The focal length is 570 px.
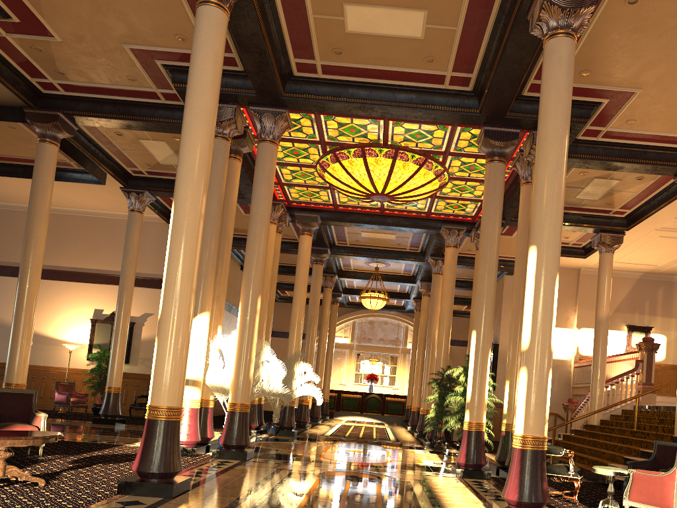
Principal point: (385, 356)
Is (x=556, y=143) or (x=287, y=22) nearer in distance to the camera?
(x=556, y=143)

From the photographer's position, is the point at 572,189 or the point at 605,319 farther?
the point at 605,319

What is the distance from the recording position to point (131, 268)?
567 inches

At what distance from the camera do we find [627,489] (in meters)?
6.43

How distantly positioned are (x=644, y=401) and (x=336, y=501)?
1087 cm

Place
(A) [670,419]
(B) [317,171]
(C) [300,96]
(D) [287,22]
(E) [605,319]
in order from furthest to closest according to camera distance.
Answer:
(E) [605,319]
(B) [317,171]
(A) [670,419]
(C) [300,96]
(D) [287,22]

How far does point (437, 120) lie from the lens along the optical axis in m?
9.65

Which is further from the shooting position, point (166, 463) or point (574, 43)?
point (574, 43)

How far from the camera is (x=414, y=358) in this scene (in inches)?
1054

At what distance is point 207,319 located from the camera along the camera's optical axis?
963cm

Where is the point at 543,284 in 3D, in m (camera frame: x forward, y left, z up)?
(6.17, -1.70, 0.78)

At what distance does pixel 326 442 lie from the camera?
46.2 feet

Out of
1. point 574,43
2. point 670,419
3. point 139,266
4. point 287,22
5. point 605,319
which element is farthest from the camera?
point 139,266

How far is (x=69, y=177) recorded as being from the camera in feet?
46.8

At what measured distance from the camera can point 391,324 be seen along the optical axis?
3157 cm

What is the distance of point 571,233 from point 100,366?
14.1m

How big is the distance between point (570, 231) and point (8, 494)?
13.5 metres

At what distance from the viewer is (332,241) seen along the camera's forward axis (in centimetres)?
1881

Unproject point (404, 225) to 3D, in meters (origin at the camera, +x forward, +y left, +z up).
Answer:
(15.82, -0.51, 3.61)

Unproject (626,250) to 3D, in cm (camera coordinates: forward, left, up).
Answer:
(1777, -746, 328)

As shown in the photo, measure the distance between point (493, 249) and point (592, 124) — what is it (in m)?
2.85

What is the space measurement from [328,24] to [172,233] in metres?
3.92

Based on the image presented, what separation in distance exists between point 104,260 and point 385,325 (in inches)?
640
